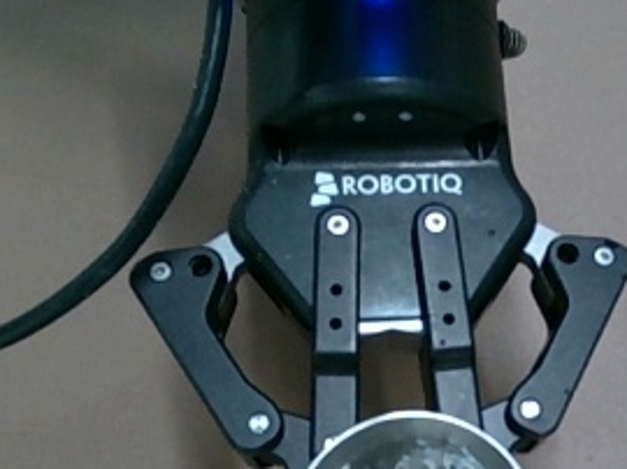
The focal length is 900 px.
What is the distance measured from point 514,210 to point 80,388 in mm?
196

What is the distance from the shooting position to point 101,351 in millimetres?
349

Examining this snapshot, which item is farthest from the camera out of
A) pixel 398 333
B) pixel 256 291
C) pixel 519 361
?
pixel 256 291

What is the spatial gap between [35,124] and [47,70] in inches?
0.97

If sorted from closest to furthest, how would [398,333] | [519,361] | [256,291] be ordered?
[398,333], [519,361], [256,291]

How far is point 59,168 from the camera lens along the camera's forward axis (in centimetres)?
38.2

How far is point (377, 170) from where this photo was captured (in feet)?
0.729

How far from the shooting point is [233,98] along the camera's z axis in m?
0.385

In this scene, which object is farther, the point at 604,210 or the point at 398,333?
the point at 604,210

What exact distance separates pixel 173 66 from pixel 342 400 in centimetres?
23.1

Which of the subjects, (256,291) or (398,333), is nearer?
(398,333)

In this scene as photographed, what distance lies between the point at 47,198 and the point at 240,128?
0.079 meters

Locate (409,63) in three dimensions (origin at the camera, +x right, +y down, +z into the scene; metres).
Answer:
(0.023, -0.039, 0.211)

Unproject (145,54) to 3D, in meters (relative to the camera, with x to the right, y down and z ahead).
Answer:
(-0.067, -0.072, 0.398)

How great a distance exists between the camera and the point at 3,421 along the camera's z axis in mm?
343

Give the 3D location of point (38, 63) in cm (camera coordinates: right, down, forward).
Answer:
(-11.0, -6.8, 40.3)

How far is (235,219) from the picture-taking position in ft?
0.732

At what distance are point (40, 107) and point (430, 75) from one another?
0.228 meters

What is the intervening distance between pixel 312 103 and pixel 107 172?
182 mm

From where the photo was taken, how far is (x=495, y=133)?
223 millimetres

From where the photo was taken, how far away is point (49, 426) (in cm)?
34.0

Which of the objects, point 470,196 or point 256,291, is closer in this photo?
point 470,196

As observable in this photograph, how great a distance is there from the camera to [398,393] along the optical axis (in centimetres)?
21.5
